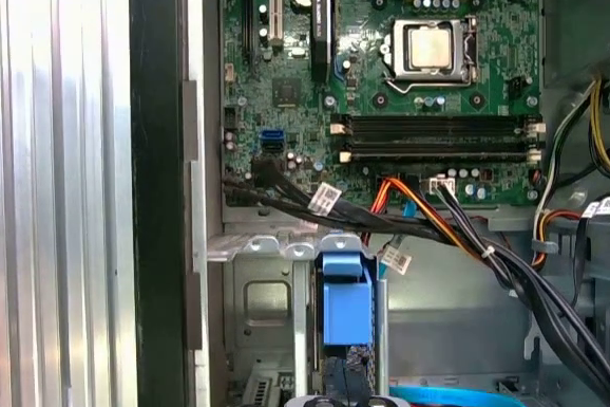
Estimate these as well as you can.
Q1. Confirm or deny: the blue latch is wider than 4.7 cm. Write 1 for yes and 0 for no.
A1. 0

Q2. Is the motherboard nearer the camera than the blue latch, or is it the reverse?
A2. blue latch

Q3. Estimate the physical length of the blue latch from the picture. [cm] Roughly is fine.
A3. 4

